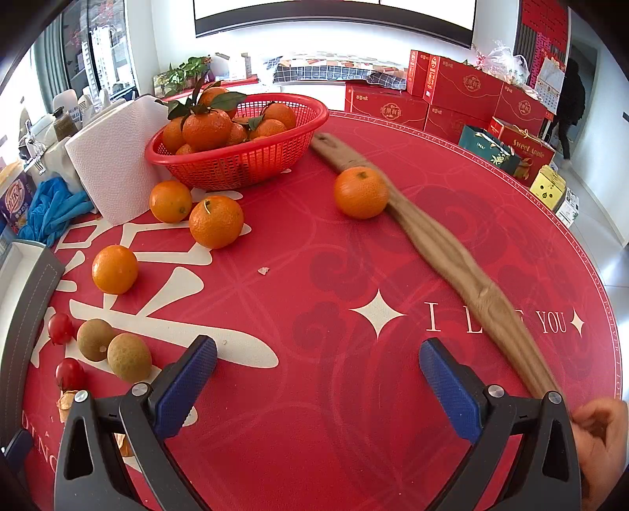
If a sheet slid horizontally across the camera's lens and covered the paper towel roll before the orange seen at <361, 194>, which side did it come in from, right or left? left
Dragging the mouse pointer from the paper towel roll to the orange seen at <361, 194> in this image, which way would it move, left or right? right
